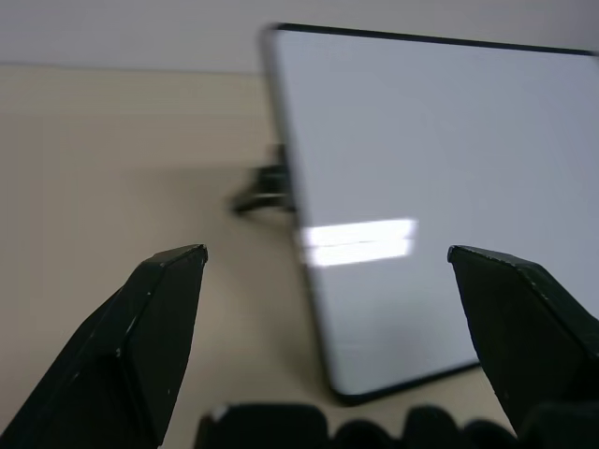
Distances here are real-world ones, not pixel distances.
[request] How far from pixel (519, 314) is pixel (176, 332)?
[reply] 7.0cm
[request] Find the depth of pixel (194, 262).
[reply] 9.5cm
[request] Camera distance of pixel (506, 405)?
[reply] 7.7cm
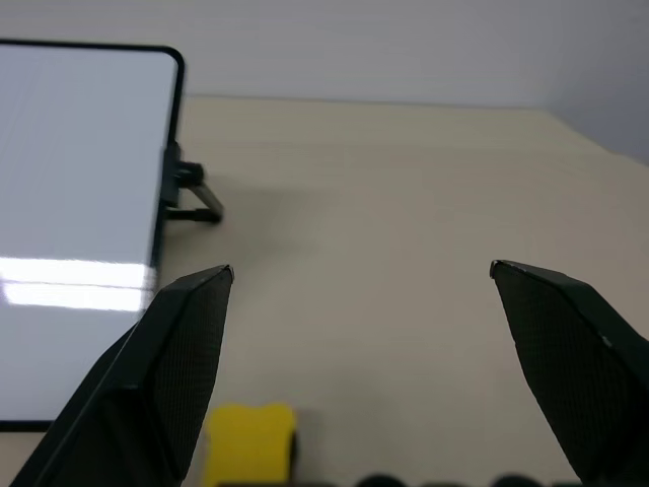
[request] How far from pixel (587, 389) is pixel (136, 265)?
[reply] 20.8cm
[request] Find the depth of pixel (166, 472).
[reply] 6.6cm
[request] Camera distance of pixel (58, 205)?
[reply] 22.1cm
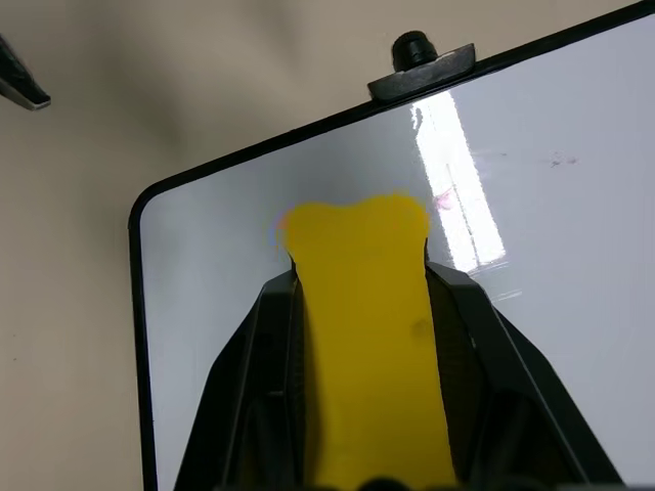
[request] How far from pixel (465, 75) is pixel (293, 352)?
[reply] 8.8cm
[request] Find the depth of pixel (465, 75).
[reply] 11.0cm
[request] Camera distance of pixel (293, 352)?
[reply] 7.0cm
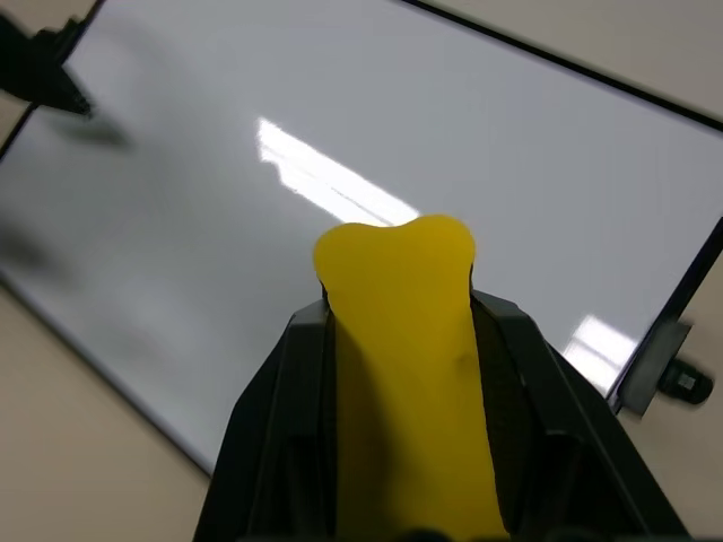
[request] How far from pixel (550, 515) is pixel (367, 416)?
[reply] 3.5cm
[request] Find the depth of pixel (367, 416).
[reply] 8.6cm
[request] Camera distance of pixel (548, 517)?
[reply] 6.7cm
